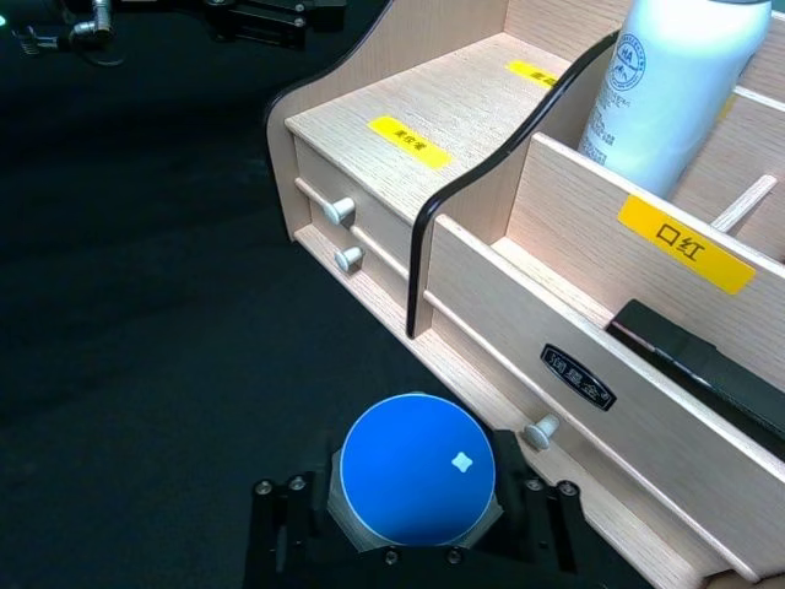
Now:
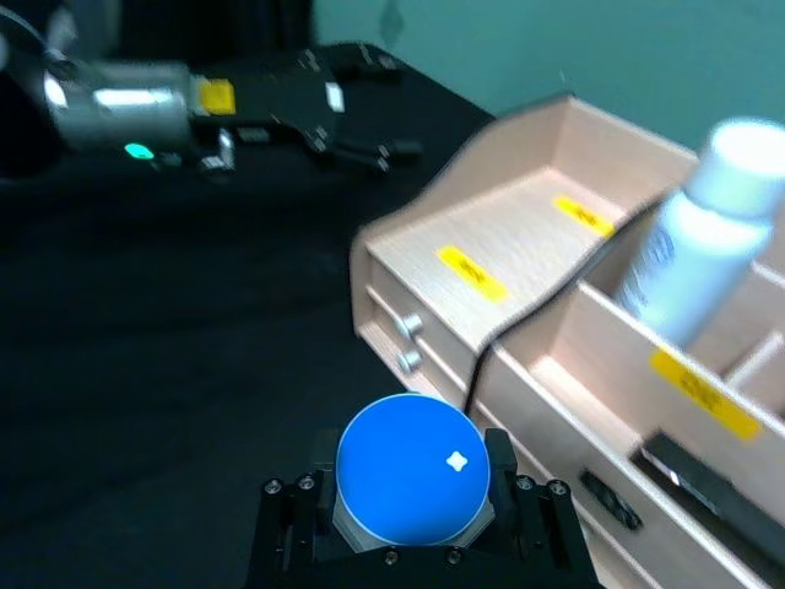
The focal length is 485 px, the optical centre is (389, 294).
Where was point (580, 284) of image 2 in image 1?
[536, 135]
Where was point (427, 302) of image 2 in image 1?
[356, 175]
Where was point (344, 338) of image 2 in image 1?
[277, 244]
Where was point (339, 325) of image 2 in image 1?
[271, 232]
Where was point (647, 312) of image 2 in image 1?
[614, 154]
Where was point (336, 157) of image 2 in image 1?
[241, 16]
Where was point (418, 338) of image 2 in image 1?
[355, 226]
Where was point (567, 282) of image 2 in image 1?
[519, 131]
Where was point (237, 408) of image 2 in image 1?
[153, 327]
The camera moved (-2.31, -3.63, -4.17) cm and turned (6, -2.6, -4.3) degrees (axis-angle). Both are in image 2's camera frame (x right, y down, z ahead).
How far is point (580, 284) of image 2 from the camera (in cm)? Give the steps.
Same point in image 1: (536, 135)
Lens distortion: small
Without the rotation = (536, 135) rotated by (-6, 2.6, 4.3) degrees = (566, 200)
Shift in y = 200 − 284 = -84 px
Pixels from centre = 200 − 294 = -94 px
Depth = (focal length × move down − pixels from centre × move ahead) / shift = (485 × (-3.63) − (-94) × (-4.17)) / (-84) = (-1760.55 − 391.98) / (-84) = -2152.53 / (-84) = 25.6 cm
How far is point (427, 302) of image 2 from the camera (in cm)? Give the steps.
Same point in image 1: (356, 175)
Lens distortion: small
Without the rotation = (356, 175) rotated by (-6, 2.6, 4.3) degrees = (385, 227)
Shift in y = 227 − 302 = -75 px
Pixels from centre = 227 − 294 = -67 px
Depth = (focal length × move down − pixels from centre × move ahead) / shift = (485 × (-3.63) − (-67) × (-4.17)) / (-75) = (-1760.55 − 279.39) / (-75) = -2039.94 / (-75) = 27.2 cm
